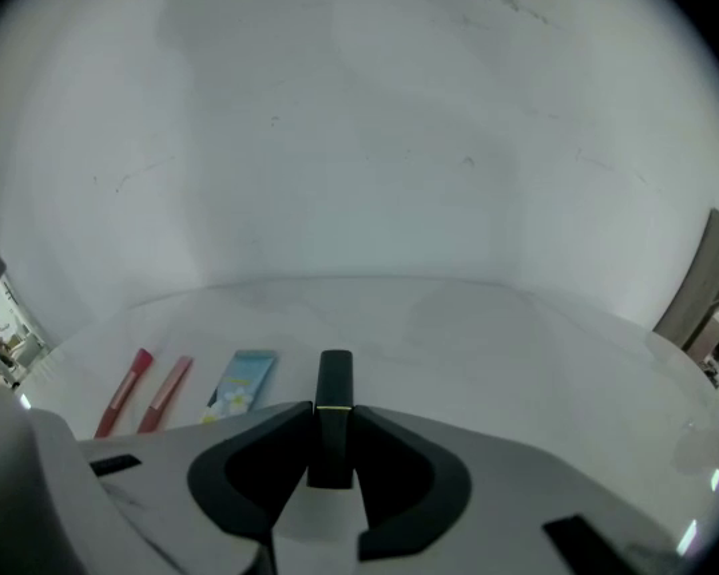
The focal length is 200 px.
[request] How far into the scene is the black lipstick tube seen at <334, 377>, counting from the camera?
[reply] roughly 10.6 centimetres
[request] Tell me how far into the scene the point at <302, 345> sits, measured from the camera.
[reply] roughly 15.4 centimetres
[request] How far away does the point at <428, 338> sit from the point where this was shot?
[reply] roughly 15.9 centimetres
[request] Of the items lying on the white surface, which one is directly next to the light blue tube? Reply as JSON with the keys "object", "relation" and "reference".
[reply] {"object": "pink tube", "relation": "next to", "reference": "light blue tube"}
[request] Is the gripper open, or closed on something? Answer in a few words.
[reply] Closed on a black tube.
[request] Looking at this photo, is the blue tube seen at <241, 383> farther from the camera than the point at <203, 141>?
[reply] no
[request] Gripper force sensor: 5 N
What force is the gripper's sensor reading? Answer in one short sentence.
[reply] The gripper force sensor reads 5 N.
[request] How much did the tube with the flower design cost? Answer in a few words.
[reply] Can't tell from the photo.
